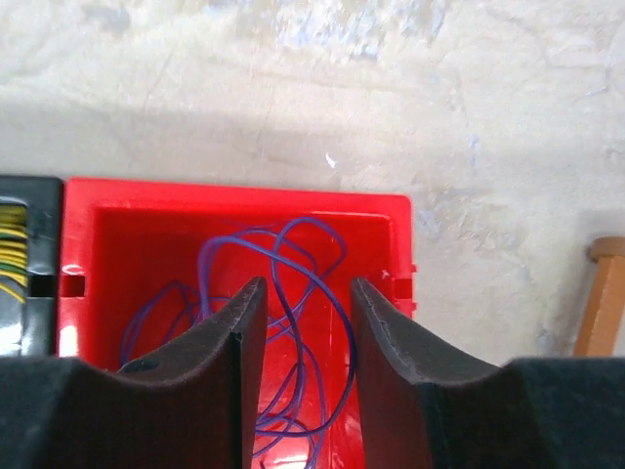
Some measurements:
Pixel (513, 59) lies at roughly 26.6 cm from the camera.
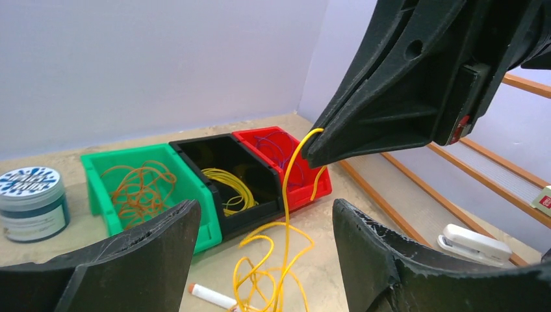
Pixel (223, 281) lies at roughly 35.0 cm from the camera.
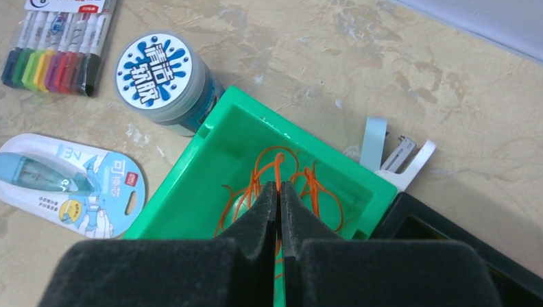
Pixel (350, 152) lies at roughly 24.8 cm from the camera.
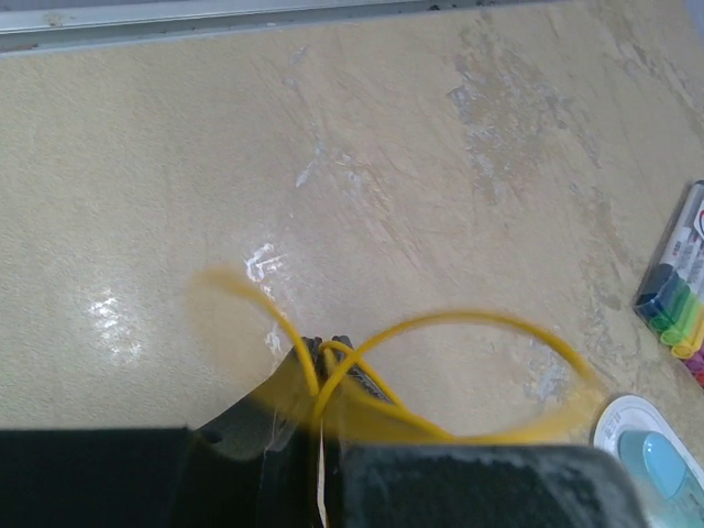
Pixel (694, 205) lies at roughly 34.1 cm from the camera.
